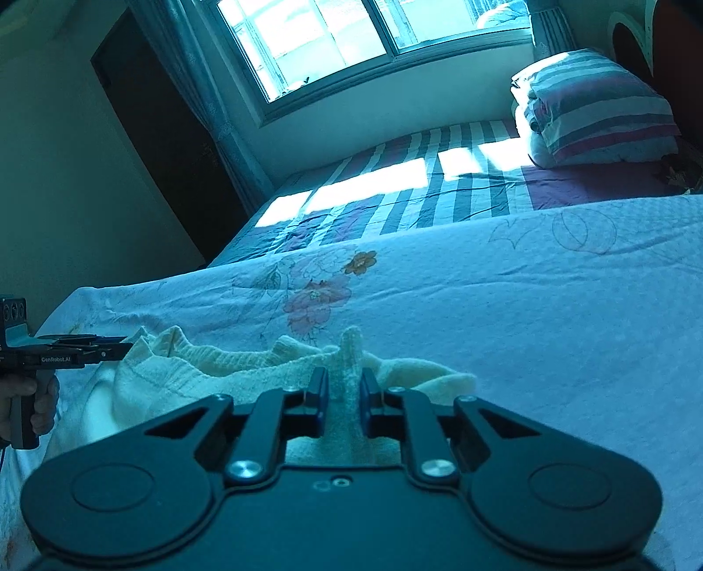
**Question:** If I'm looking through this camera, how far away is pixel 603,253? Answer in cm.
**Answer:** Roughly 15.5 centimeters from the viewpoint.

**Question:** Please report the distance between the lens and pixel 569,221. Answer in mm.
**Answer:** 190 millimeters.

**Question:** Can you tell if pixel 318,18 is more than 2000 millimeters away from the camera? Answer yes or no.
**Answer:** no

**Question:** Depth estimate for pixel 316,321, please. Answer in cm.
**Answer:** Around 23.3 centimeters.

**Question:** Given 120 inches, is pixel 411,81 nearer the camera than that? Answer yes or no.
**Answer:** yes

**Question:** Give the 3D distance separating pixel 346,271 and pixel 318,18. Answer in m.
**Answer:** Around 1.812 meters, point to point.

